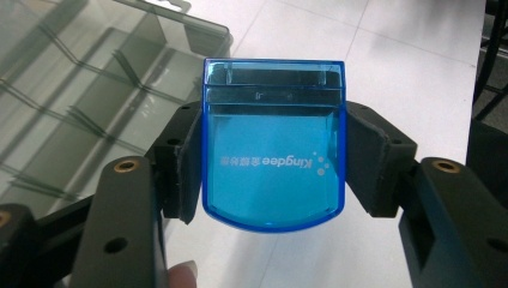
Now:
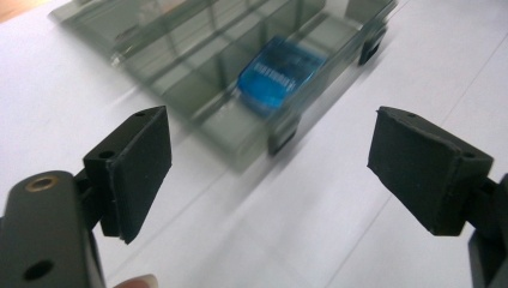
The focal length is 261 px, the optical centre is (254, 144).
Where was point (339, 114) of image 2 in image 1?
hidden
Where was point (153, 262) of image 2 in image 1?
out of view
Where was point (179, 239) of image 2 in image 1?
out of view
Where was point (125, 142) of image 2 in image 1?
on the gripper
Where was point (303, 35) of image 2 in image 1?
[148, 88]
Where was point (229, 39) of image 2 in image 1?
[58, 115]
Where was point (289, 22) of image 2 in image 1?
[120, 85]
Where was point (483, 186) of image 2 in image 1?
on the gripper
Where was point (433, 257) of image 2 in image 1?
out of view
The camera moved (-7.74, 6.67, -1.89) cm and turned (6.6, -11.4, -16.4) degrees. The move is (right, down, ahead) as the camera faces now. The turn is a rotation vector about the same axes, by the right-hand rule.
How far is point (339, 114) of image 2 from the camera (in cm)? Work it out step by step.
In image 1: hidden, so can't triangulate
Estimated depth ≈ 20.3 cm
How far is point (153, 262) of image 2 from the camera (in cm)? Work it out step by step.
In image 1: out of view, so can't triangulate
Estimated depth ≈ 15.4 cm
